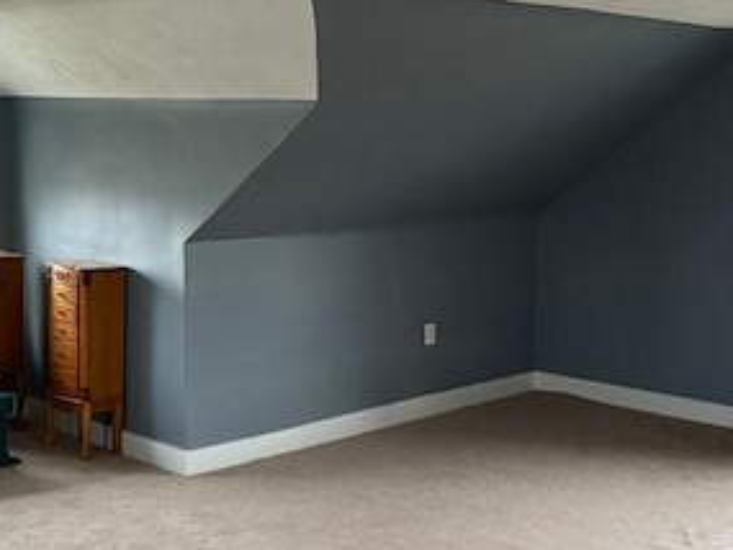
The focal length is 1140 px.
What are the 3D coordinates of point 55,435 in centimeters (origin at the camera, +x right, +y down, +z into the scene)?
(-156, 81, 576)

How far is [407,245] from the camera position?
6.03 metres

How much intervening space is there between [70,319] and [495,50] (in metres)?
2.30

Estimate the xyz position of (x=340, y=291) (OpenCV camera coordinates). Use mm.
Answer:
(-126, 85, 5714)

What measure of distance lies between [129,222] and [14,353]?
1042 millimetres

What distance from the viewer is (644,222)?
6.26 meters

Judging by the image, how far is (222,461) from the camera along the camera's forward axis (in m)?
5.26

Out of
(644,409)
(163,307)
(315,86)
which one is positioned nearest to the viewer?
(315,86)

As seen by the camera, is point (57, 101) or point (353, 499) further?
point (57, 101)

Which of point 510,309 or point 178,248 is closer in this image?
point 178,248

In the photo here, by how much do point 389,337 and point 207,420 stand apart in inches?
47.2

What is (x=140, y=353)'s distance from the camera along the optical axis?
5346mm

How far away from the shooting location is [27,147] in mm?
6035

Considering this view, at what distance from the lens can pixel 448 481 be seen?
16.6ft

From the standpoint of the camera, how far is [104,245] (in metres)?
5.55

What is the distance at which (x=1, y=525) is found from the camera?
4.47m

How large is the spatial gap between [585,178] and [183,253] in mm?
2510

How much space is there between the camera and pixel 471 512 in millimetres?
4643

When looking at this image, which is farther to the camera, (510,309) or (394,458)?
(510,309)

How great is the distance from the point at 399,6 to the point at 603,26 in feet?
3.70

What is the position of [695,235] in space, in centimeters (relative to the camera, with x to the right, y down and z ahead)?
(176, -21, 605)

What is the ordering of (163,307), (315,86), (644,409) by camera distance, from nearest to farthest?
(315,86), (163,307), (644,409)

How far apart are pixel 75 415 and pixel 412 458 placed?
1.61m
